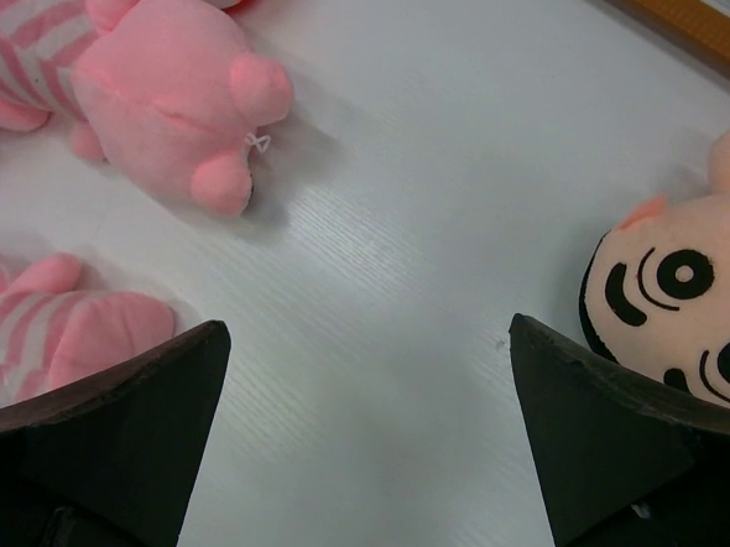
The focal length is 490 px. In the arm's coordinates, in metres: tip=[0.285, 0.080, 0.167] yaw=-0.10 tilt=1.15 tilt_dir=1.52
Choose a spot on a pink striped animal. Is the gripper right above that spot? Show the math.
Pink striped animal: pixel (163, 86)
Going straight down, the gripper lands at: (406, 364)
Gap right in the picture ~ -0.118 m
Gap up in the picture ~ 0.140 m
Picture right, in the arm's axes = (cos(yaw), sin(yaw)) = (cos(-0.10), sin(-0.10)) = (0.995, -0.100)
Picture up, in the arm's axes = (-sin(yaw), cos(yaw)) = (0.100, 0.995)
Move = gap right * picture right + gap up * picture up = -0.118 * (0.995, -0.100) + 0.140 * (0.100, 0.995) = (-0.103, 0.151) m
Goal = tip + move = (0.285, 0.080) + (-0.103, 0.151) = (0.182, 0.231) m
Length of the move = sqrt((-0.103)**2 + 0.151**2) = 0.183 m
Lined up (within 0.02 m)? 0.183 >= 0.02, so no
